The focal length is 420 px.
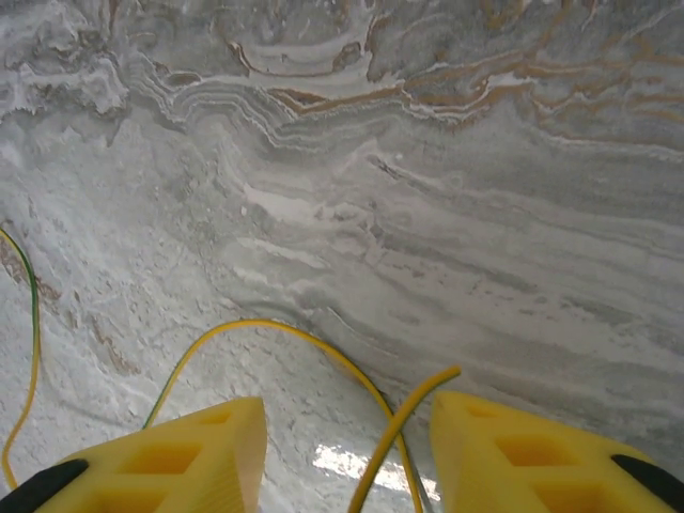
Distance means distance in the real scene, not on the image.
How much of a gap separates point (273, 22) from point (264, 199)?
0.187ft

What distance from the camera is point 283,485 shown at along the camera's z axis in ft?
0.407

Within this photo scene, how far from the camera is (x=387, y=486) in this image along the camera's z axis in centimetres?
11.1

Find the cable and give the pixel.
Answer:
(322, 345)

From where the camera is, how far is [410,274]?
11.1cm

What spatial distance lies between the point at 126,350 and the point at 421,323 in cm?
11.2

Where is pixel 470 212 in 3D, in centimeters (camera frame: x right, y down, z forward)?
(3.2, -1.1, 10.5)

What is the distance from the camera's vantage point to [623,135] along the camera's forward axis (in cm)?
9.2

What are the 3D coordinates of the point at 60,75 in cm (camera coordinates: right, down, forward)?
(-12.2, -7.9, 17.9)

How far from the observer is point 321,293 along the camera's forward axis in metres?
0.122

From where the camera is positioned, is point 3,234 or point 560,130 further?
point 3,234

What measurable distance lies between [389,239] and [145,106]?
0.109 metres

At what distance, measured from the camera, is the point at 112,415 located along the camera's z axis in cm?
15.6

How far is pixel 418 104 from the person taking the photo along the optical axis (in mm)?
112

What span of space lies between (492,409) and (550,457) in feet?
0.040

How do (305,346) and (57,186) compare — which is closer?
(305,346)

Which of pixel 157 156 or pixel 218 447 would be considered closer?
pixel 218 447

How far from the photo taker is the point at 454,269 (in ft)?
0.349
